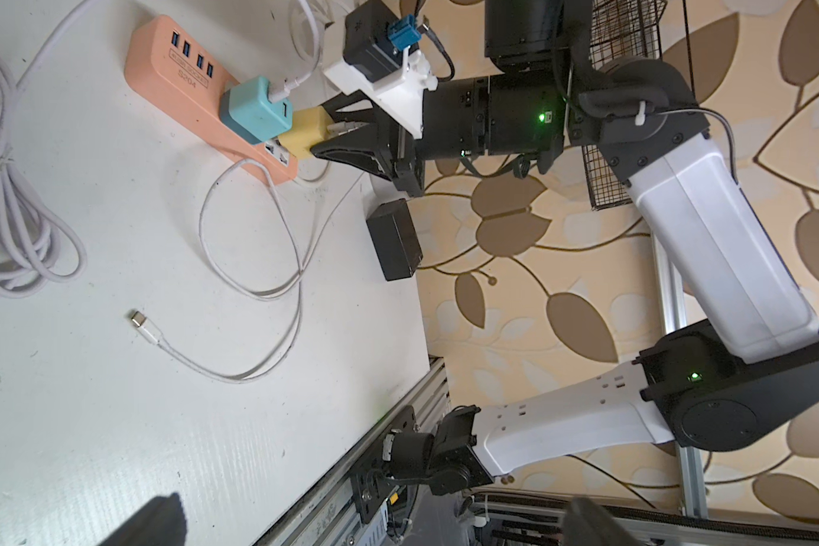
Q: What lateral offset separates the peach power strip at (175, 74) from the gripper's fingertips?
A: left 14.3 centimetres
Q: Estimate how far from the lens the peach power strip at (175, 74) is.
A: about 28.8 centimetres
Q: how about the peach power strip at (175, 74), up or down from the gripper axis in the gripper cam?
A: up
